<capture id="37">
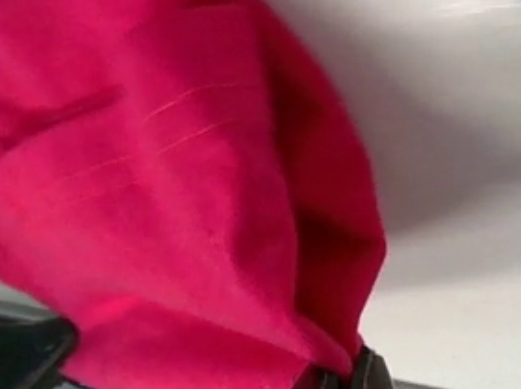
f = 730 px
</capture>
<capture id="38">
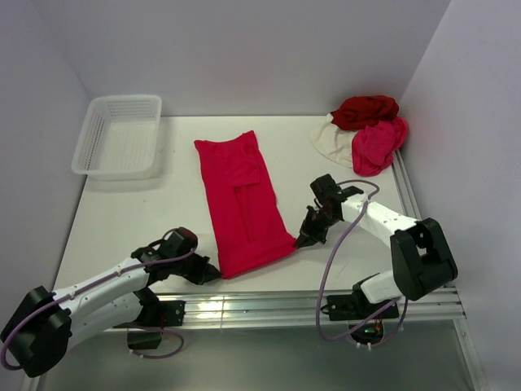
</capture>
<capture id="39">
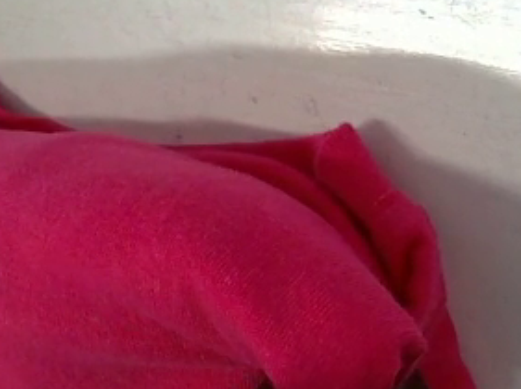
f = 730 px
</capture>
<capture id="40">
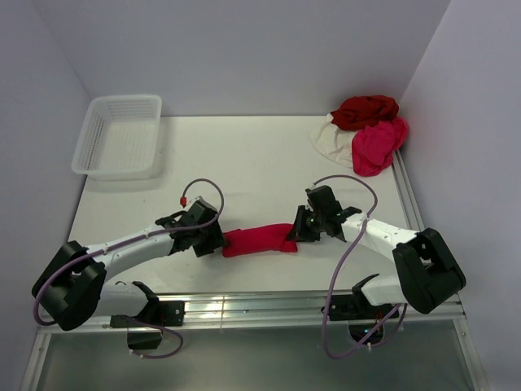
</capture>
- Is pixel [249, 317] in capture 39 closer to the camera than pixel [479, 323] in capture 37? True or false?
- true
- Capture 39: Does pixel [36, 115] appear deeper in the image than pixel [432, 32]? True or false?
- true
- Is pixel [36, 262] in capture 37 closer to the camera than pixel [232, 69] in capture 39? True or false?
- false
